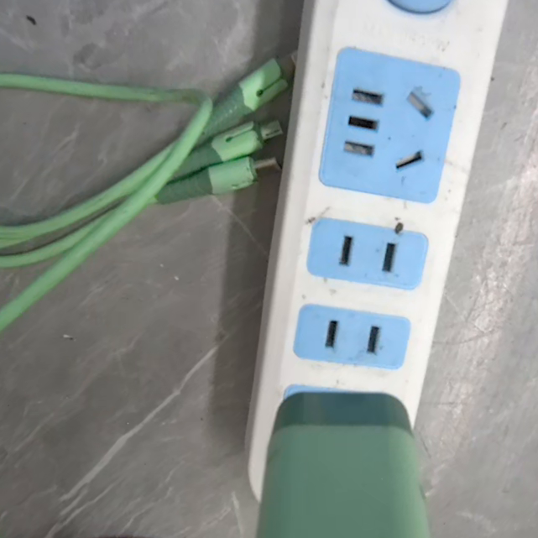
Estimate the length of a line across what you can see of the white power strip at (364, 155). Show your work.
Actual size ≈ 5.0 cm
Opposite edges: (288, 140), (466, 177)
Size in pixels = √((466 - 288)² + (177 - 140)²) = 182 px
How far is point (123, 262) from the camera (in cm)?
18.4
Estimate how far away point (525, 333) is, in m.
0.21
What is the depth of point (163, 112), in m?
0.17
